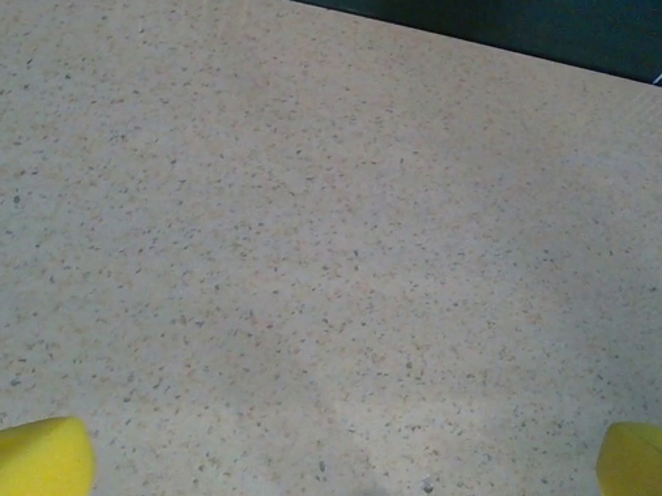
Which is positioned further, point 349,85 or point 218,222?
point 349,85

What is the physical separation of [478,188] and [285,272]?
19.3 cm

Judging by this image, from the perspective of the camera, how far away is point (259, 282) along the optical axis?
0.320 m

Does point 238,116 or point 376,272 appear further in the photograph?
point 238,116

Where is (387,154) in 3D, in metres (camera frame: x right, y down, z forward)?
(0.045, -0.075, 0.413)

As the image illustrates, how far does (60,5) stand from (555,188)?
1.418 feet

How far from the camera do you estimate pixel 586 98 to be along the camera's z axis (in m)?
0.553

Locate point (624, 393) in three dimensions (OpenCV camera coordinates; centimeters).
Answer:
(21.5, 10.7, 36.5)

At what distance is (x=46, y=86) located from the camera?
0.345 m

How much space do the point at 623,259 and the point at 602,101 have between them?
0.216m

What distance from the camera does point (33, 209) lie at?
299 mm

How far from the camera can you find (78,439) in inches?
3.48

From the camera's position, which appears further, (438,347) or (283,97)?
(283,97)

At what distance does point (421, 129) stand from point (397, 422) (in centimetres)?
25.1

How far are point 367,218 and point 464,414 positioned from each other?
150 mm

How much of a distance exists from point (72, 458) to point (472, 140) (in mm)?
427

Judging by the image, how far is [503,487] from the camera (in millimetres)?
301

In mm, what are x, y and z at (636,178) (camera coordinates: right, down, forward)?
(308, -70, 506)

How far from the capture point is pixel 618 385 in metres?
0.367

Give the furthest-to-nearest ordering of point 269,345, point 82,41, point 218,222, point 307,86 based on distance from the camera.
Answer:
point 307,86
point 82,41
point 218,222
point 269,345

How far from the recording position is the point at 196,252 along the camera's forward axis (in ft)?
1.041

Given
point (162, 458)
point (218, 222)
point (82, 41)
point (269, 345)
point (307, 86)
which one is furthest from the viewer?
point (307, 86)

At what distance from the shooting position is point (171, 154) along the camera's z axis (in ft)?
1.143
